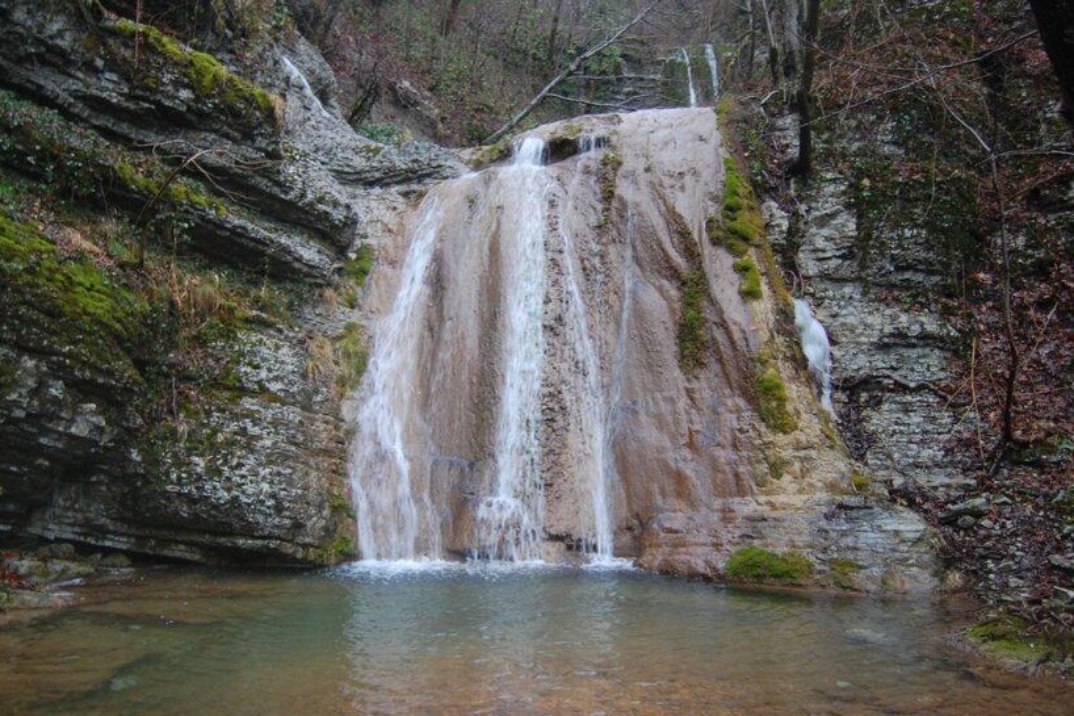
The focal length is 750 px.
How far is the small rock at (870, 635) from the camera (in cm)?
569.1
